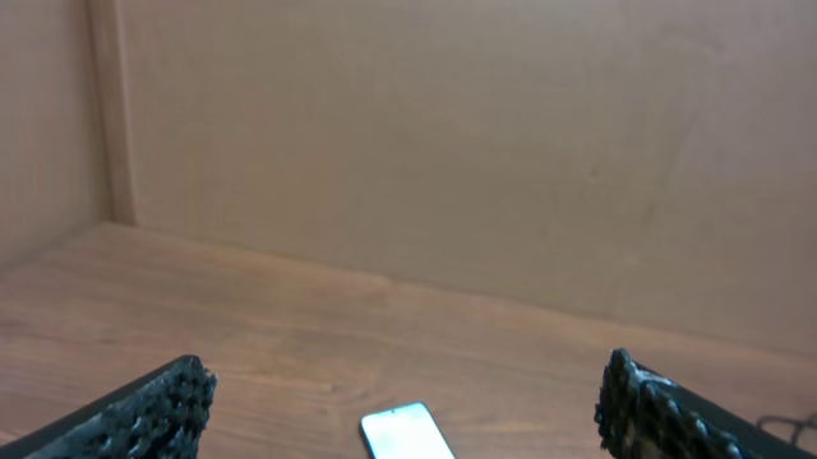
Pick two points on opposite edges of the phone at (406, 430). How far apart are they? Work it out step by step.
Physical span ≈ 7.8 cm
Opposite edges: (361, 430), (438, 430)
Span in pixels = 438 - 361 = 77 px
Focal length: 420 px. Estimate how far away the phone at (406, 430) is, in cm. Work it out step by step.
Depth = focal length * physical span / span in pixels = 420 * 7.8 / 77 = 42.5 cm
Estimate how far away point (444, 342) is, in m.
0.57
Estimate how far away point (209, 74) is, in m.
0.60
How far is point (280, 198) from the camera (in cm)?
67.0
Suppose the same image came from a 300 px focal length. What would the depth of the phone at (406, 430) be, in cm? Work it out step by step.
Depth = focal length * physical span / span in pixels = 300 * 7.8 / 77 = 30.4 cm
